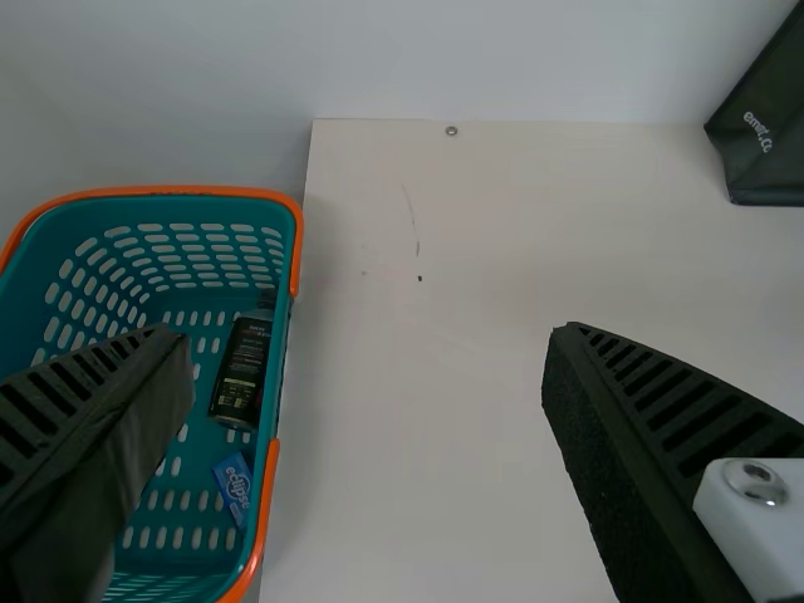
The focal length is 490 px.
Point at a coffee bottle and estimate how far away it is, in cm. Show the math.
Pixel: (241, 367)
Edges: (232, 428), (248, 312)
Apparent size = √((248 − 232)² + (428 − 312)²) = 117 px
True size ≈ 13.0 cm
Depth = focal length × true size / apparent size = 490 × 13.0 / 117 = 54.4 cm
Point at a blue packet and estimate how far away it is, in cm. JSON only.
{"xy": [231, 484], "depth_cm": 52.0}
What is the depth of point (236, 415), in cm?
51.2
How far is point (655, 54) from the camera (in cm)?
52.0
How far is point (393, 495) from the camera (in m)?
0.408
